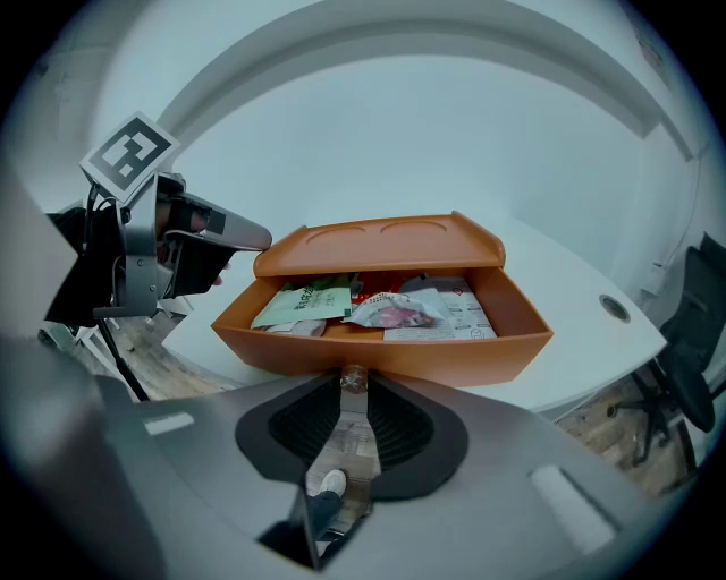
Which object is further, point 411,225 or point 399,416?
point 411,225

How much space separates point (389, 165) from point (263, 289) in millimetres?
560

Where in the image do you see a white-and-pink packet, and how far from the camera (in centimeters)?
(396, 309), 14.1 centimeters

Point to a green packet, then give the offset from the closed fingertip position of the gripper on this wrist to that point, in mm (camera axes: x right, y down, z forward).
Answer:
(305, 301), offset (-43, -38, 51)

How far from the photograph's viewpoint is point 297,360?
117mm

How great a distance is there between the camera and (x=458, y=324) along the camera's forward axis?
0.140 meters

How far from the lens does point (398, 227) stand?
0.723 ft

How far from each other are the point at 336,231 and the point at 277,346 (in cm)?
18.8

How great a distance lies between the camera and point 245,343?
4.73 inches

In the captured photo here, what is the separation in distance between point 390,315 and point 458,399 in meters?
0.084

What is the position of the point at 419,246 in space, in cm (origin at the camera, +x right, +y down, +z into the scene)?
(5.9, -3.9, 16.0)

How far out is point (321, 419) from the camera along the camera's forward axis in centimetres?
8.2

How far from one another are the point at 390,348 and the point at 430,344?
2.4 cm

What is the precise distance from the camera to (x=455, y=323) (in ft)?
0.467

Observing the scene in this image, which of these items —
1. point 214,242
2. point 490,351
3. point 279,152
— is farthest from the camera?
point 279,152

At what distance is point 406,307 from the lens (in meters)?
0.140

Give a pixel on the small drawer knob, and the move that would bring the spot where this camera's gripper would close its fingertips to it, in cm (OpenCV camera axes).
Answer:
[353, 372], offset (0.3, 0.3, -0.2)

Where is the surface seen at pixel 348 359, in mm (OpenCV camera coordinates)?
(-7, 48, 106)

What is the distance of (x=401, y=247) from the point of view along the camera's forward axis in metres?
0.165

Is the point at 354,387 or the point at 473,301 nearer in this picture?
the point at 354,387
